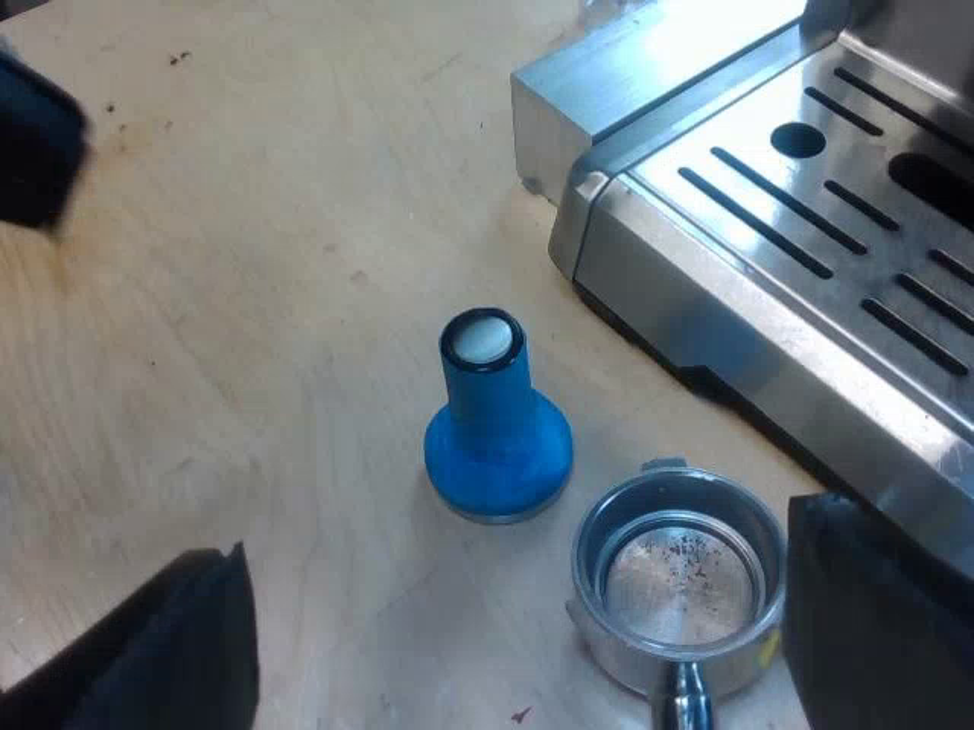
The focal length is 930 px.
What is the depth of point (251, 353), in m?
0.36
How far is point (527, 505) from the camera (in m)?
0.30
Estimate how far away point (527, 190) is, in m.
0.40
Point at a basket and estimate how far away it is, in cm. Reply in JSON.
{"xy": [681, 581], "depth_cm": 27.7}
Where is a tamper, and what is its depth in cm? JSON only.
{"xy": [495, 434], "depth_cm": 28.7}
